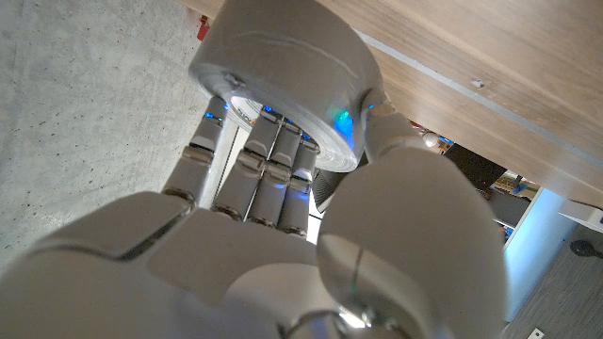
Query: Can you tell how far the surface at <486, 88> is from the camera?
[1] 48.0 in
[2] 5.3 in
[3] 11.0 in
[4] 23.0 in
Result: 3
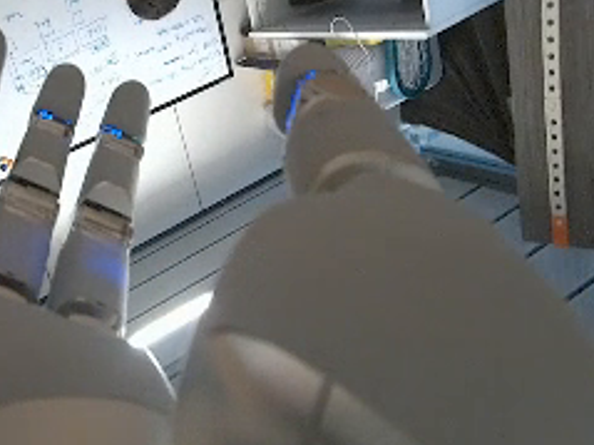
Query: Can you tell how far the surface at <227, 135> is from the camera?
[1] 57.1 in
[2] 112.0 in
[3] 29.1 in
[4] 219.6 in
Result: 2
